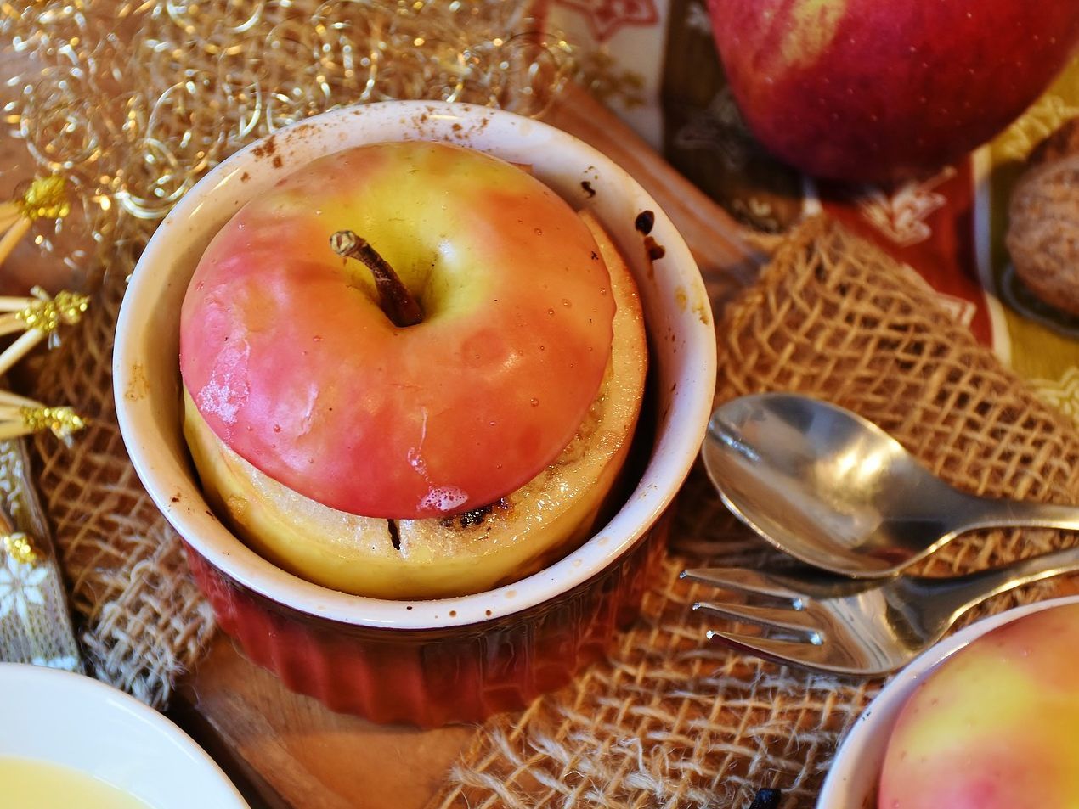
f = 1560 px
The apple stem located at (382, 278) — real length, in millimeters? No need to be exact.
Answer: Roughly 18 mm.
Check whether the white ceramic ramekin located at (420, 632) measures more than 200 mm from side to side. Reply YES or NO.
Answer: NO
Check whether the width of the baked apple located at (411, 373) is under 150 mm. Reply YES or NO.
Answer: YES
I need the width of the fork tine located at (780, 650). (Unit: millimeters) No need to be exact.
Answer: 4 mm, roughly.
